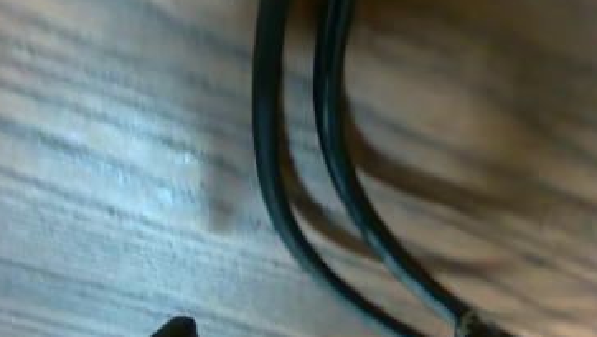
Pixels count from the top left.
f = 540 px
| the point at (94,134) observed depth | 10 cm |
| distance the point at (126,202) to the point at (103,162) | 1 cm |
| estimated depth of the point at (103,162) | 10 cm |
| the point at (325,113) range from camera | 9 cm |
